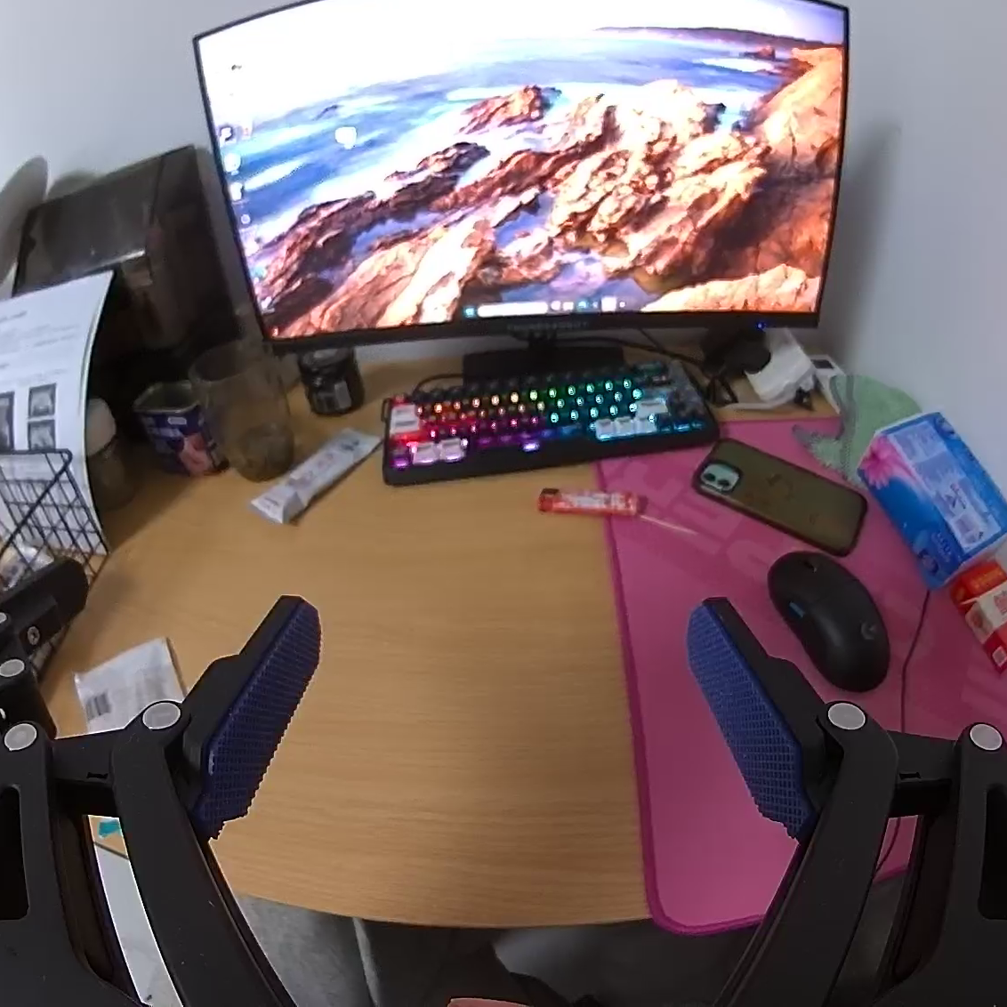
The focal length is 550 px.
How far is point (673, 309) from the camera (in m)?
0.480
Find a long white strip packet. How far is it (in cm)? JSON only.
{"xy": [282, 503], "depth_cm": 45.8}
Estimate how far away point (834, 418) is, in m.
0.510
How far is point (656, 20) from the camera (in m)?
0.316
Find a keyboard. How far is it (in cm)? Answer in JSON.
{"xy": [618, 410], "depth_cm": 50.7}
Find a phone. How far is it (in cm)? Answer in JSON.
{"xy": [747, 479], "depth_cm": 44.2}
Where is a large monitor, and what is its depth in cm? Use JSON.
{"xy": [485, 149], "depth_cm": 39.2}
